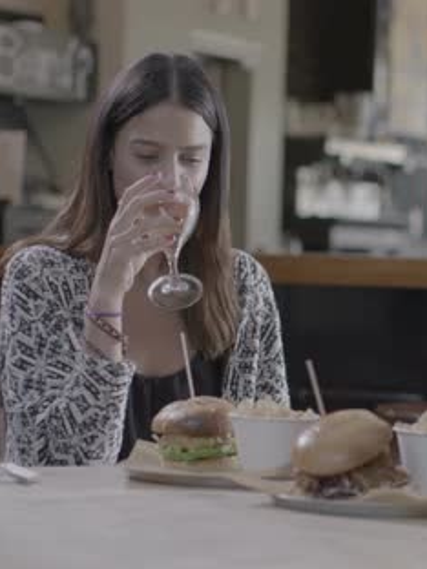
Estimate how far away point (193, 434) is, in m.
1.876
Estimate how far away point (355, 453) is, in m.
1.627
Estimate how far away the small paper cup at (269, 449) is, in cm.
179.3
